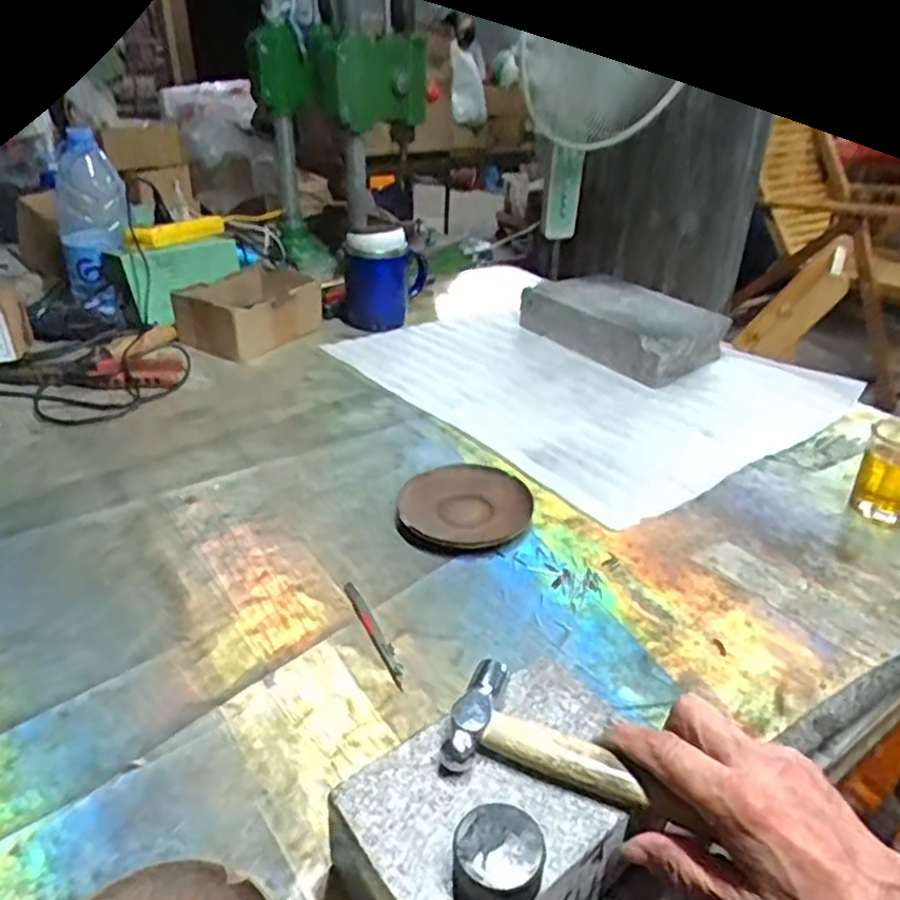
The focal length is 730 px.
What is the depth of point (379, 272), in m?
0.955
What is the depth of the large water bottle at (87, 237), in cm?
98.1
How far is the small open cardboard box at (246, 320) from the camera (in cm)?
96.2
